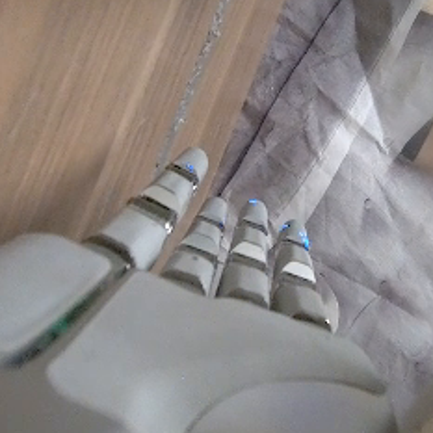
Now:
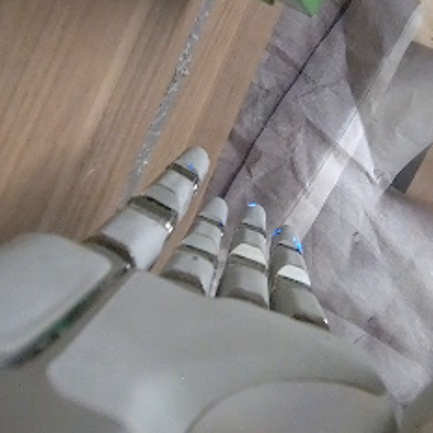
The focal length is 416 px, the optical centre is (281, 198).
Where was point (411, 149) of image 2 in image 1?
[420, 118]
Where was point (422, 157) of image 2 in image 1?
[430, 125]
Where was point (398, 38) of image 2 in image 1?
[407, 7]
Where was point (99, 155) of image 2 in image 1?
[149, 105]
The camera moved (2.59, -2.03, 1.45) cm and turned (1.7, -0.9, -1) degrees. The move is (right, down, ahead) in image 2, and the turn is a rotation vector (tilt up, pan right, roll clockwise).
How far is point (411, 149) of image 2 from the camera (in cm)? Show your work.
Same point in image 1: (420, 118)
Lens distortion: small, but non-square pixels can throw off triangulation
Depth by eye: about 54.3 cm
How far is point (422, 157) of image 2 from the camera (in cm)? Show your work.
Same point in image 1: (430, 125)
Lens distortion: small, but non-square pixels can throw off triangulation
Depth by eye: about 54.1 cm
